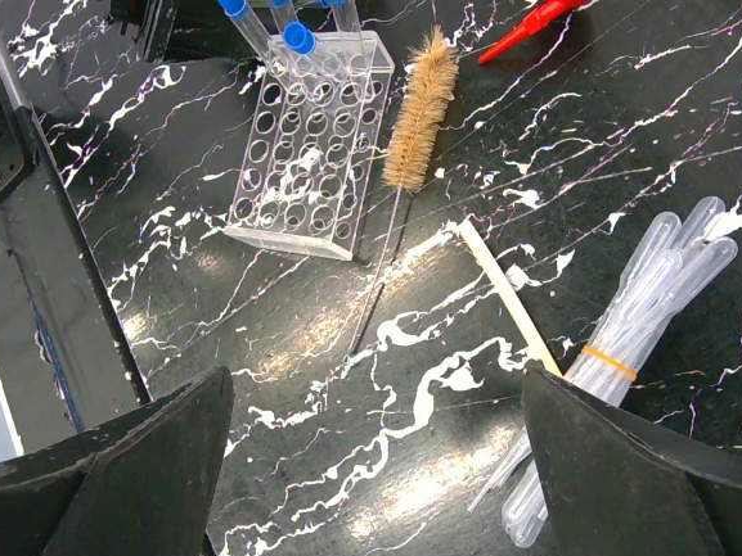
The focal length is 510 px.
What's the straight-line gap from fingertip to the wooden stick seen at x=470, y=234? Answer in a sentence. The distance separating the wooden stick seen at x=470, y=234 from the fingertips is 6.1 inches.
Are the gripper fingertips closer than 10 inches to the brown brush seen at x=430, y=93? Yes.
